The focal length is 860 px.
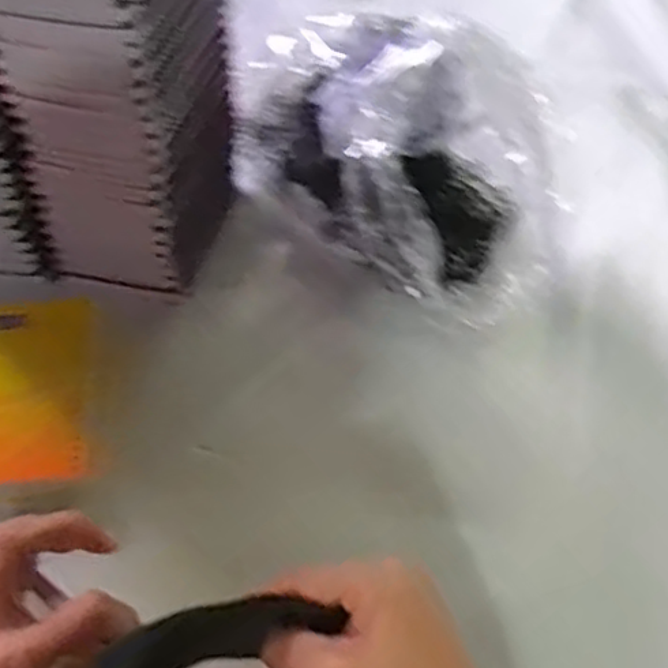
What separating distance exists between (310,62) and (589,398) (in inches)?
11.05

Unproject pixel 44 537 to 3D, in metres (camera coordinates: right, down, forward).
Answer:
(-0.120, 0.084, 0.363)

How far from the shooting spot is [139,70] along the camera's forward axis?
451 mm

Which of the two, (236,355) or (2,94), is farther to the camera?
(236,355)

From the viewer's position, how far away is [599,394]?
53.5 cm

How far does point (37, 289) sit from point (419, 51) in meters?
0.293

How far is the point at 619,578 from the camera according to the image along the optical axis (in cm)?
47.2

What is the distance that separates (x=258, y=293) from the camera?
0.581 m

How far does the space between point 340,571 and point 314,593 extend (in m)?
0.013

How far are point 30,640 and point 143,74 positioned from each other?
0.917 ft

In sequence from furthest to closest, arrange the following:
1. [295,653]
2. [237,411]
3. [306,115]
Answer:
[306,115], [237,411], [295,653]

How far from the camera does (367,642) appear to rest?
1.089 feet

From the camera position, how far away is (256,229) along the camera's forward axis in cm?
62.9

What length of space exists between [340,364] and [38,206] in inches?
8.36

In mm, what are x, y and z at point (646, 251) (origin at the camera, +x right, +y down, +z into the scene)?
(222, -58, 603)

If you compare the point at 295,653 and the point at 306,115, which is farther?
the point at 306,115

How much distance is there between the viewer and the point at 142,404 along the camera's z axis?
51.3 cm

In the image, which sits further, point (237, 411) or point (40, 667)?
point (237, 411)

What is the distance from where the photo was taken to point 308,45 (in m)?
0.553

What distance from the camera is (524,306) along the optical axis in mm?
561

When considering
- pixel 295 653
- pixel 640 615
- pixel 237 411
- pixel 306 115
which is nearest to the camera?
pixel 295 653

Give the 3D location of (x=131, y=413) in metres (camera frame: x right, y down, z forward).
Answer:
(-0.118, 0.046, 0.507)

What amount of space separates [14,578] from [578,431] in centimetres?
32.6
